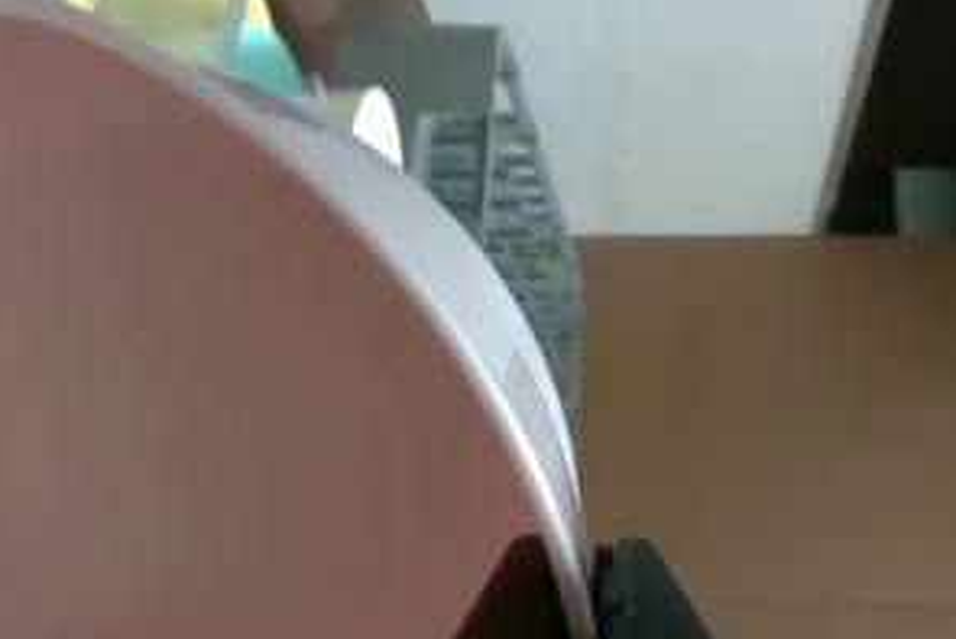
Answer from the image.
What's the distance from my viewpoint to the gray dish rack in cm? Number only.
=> 61.0
